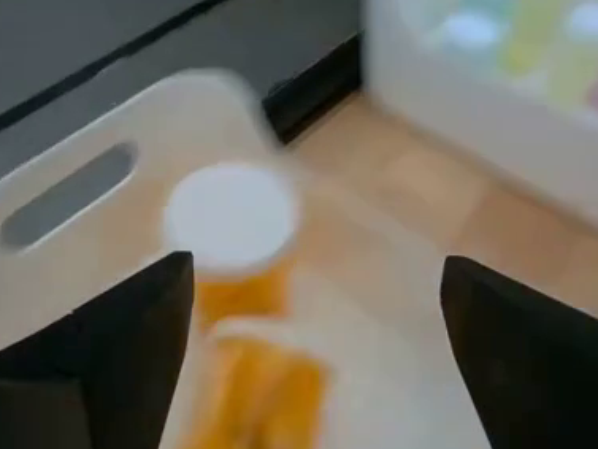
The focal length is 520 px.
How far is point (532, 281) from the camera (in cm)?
23.3
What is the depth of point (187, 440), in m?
0.183
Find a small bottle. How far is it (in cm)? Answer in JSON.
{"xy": [597, 27], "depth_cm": 25.1}
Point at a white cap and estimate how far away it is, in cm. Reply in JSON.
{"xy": [230, 213], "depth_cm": 18.1}
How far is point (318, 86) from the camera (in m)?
0.300
